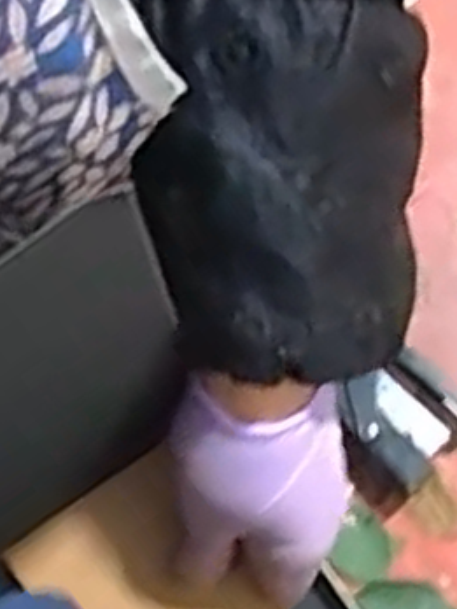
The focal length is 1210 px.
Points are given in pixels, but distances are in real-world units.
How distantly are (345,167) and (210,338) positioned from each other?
67 millimetres

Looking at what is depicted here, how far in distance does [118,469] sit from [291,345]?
0.453 feet

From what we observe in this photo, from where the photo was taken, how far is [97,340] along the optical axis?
48.1cm

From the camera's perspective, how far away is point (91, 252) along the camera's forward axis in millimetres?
472

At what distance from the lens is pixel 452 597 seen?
503 millimetres

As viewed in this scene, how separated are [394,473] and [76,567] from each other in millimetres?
137

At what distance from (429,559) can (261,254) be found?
0.197 metres

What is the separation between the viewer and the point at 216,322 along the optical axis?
0.382 metres

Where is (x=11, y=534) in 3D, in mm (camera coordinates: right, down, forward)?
(-87, 92, 486)

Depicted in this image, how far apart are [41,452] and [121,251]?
0.087 metres

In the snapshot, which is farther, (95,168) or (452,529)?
(452,529)

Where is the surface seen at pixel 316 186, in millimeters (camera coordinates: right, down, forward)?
(27, -35, 372)

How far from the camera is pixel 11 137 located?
29.1cm

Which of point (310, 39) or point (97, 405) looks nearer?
point (310, 39)

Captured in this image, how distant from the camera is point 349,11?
14.48 inches

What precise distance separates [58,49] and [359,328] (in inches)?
6.15

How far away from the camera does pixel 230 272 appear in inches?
14.83

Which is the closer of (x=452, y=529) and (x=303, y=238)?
(x=303, y=238)

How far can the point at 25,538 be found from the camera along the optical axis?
0.486 m

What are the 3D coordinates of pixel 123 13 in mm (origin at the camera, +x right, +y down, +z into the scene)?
(-23, -64, 287)

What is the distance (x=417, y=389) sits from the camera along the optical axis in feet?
1.674
